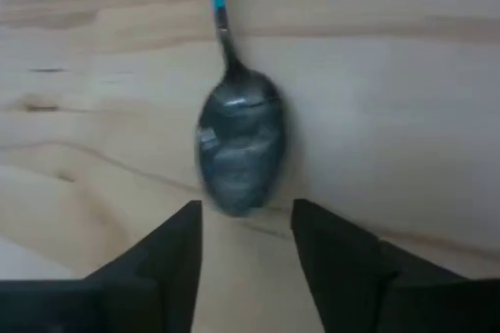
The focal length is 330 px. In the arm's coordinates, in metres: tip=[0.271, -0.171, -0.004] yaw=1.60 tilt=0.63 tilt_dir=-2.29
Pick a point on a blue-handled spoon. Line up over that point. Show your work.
Blue-handled spoon: pixel (239, 154)
Spot straight below the gripper: (250, 211)
Gap right in the picture ≈ -0.002 m
Gap up in the picture ≈ 0.019 m
Picture right, in the arm's axes = (cos(yaw), sin(yaw)) = (cos(1.60), sin(1.60)) = (-0.029, 1.000)
Picture up, in the arm's axes = (-sin(yaw), cos(yaw)) = (-1.000, -0.029)
Move = gap right × picture right + gap up × picture up = -0.002 × (-0.029, 1.000) + 0.019 × (-1.000, -0.029) = (-0.019, -0.003) m
Target = tip + move = (0.271, -0.171) + (-0.019, -0.003) = (0.252, -0.174) m
Length of the move = √((-0.019)² + (-0.003)²) = 0.019 m
Lined up before moving (within 0.02 m)? 0.019 < 0.02, so yes
